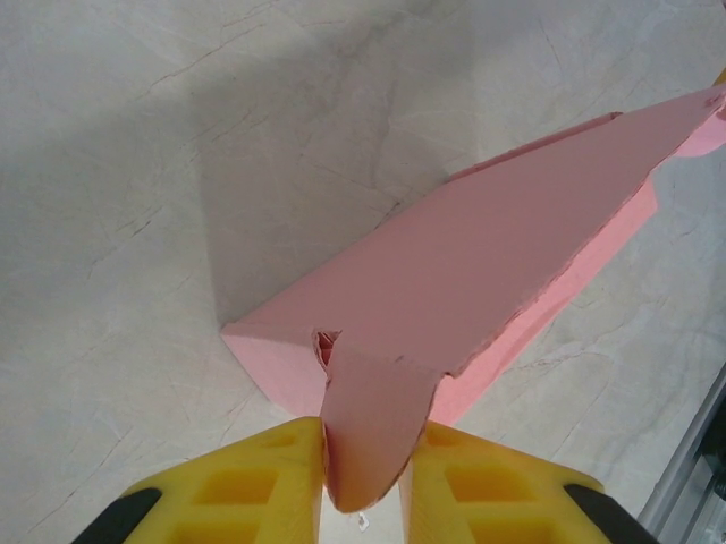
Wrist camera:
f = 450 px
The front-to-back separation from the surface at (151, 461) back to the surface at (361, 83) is 6.3 centimeters.
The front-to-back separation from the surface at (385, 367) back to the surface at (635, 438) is 23.6 centimeters.
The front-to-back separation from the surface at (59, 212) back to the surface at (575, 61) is 16.0 centimeters.
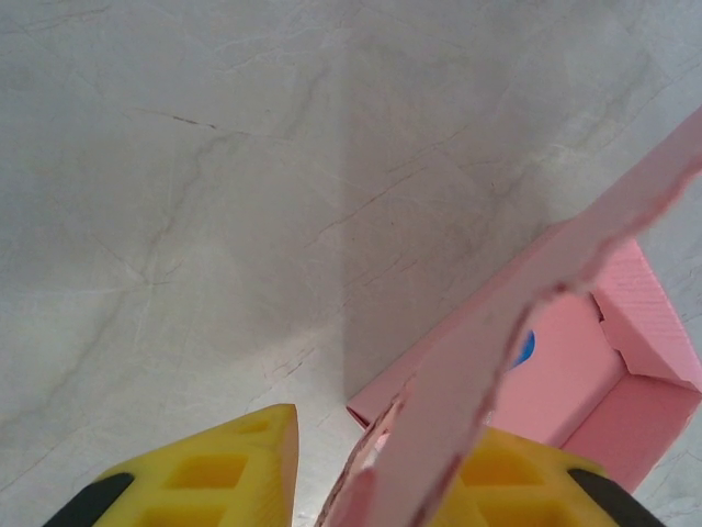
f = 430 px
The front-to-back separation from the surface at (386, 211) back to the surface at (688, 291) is 6.6 centimeters.
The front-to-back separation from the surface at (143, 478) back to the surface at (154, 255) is 11.1 centimeters.
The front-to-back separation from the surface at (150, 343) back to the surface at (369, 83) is 3.4 centimeters.
